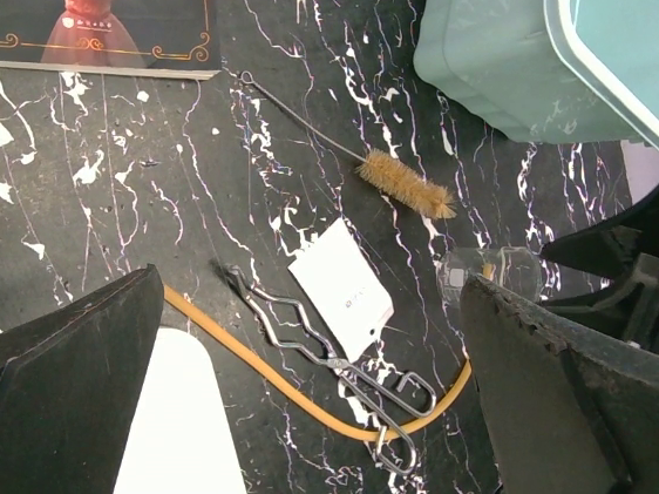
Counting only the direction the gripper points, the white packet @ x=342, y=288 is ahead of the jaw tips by 4.7 in.
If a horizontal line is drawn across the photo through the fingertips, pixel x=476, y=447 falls below it.
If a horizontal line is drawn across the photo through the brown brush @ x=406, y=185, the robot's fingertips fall below it.
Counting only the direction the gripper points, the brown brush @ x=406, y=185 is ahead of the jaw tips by 7.5 in.
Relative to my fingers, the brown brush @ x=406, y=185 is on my right.
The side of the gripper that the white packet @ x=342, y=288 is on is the right.
